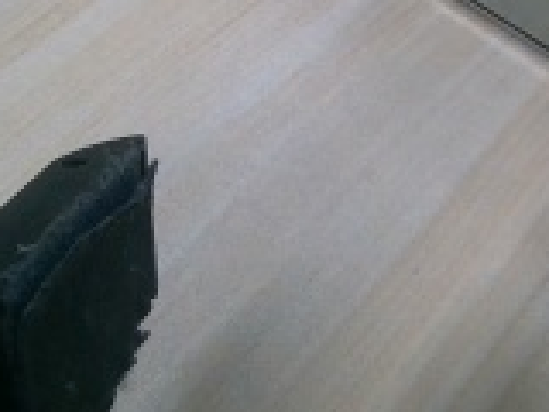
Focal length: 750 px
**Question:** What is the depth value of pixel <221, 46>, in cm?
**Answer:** 15.3 centimetres

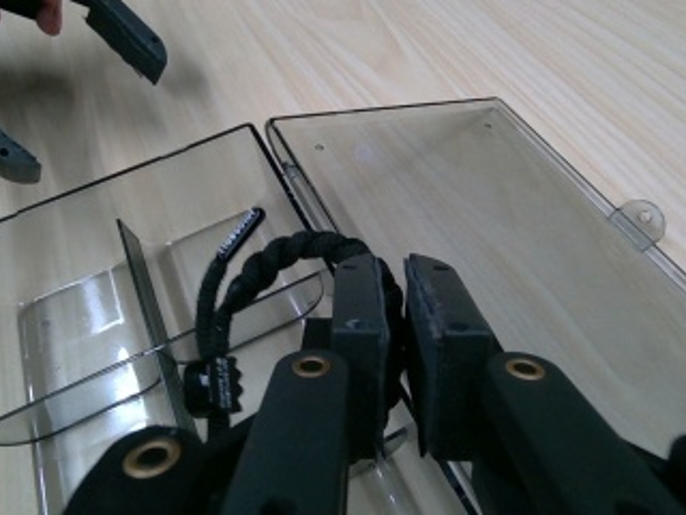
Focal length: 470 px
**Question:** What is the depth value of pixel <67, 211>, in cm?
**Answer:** 16.6 centimetres

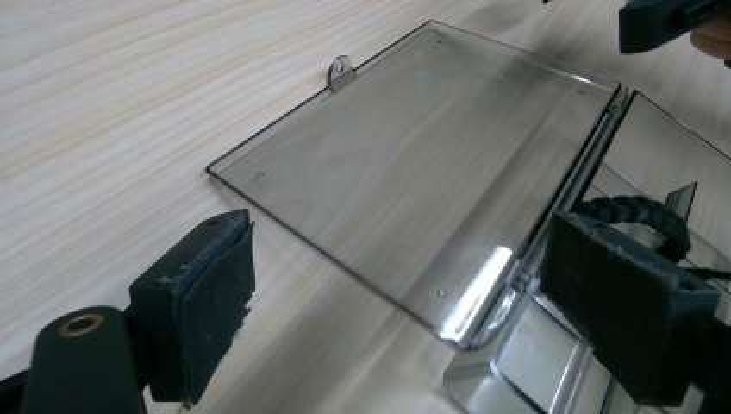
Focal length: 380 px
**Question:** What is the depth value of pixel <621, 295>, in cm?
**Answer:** 6.2 centimetres

